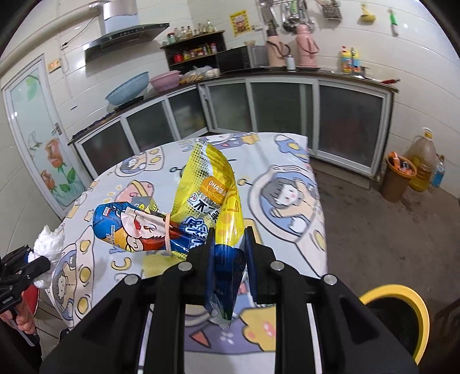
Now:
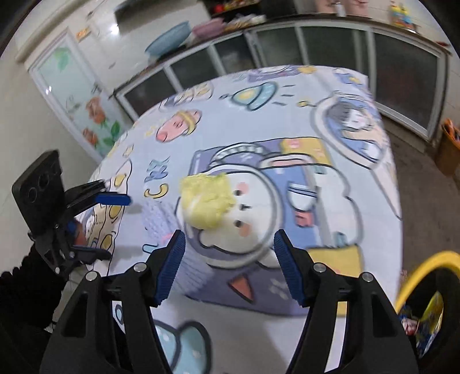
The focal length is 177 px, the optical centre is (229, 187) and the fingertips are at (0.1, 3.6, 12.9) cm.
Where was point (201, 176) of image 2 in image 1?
[158, 255]
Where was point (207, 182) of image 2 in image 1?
[164, 261]
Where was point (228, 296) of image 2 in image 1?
[192, 345]
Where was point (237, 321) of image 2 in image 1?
[202, 360]
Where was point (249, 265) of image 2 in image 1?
[203, 323]
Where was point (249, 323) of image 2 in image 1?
[211, 360]
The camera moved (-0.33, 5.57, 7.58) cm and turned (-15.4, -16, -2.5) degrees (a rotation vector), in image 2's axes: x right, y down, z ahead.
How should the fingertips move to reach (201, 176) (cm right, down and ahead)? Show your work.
Match in image 1: (158, 255)
Lens distortion: too large to triangulate
Depth ≈ 25.5 cm
Right of the camera ≈ -4.2 cm
Down from the camera ≈ -1.5 cm
Offset = (right, down, depth) - fingertips = (-4.2, -1.5, 25.5) - (0.1, 3.6, 12.9) = (-4.3, -5.1, 12.6) cm
If I closed now, would that point be between the fingertips? no
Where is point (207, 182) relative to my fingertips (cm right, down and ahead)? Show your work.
Match in image 1: (164, 261)
Lens distortion: too large to triangulate
Depth ≈ 23.9 cm
Right of the camera = (x - centre x) × depth / focal length = (207 - 229) × 23.9 / 177 = -3.0 cm
Down from the camera = (y - centre y) × depth / focal length = (182 - 187) × 23.9 / 177 = -0.7 cm
Offset = (right, down, depth) - fingertips = (-3.0, -0.7, 23.9) - (0.1, 3.6, 12.9) = (-3.1, -4.3, 11.0) cm
If I closed now, would that point be between the fingertips? no
